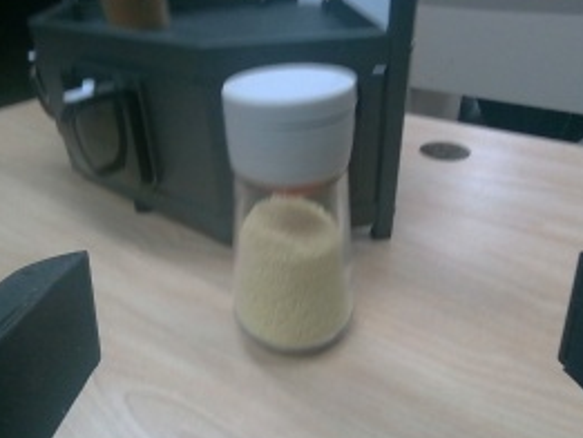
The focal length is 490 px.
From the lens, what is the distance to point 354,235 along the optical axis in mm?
384

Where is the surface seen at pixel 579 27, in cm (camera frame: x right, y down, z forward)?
(78.5, -52.0, 134.6)

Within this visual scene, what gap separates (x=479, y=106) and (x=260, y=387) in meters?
1.77

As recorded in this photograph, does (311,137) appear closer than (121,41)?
Yes

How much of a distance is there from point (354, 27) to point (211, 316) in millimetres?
247

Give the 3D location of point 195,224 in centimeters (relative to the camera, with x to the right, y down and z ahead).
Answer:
(-7.6, 0.5, 38.5)

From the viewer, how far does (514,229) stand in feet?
1.27

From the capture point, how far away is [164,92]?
0.33 metres

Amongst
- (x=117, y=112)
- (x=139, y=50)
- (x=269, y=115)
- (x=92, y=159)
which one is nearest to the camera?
(x=269, y=115)

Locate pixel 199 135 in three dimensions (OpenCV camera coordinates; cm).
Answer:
(-6.2, -5.6, 32.8)

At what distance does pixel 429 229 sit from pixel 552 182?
6.09 inches

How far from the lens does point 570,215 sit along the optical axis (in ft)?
1.33

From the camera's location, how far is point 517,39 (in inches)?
56.84

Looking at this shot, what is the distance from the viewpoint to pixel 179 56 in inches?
12.11

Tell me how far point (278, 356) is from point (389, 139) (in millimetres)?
160

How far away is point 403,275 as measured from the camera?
1.106 feet

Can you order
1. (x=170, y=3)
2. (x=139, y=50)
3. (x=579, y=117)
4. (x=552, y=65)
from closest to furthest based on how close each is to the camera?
(x=139, y=50), (x=170, y=3), (x=552, y=65), (x=579, y=117)

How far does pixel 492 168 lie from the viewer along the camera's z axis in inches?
19.11

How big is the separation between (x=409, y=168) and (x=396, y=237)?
132 millimetres

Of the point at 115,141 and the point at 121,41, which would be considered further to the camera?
the point at 115,141

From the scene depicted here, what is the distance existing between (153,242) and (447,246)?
0.750 feet

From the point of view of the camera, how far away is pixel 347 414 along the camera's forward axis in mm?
240

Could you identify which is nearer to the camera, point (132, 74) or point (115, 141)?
point (132, 74)
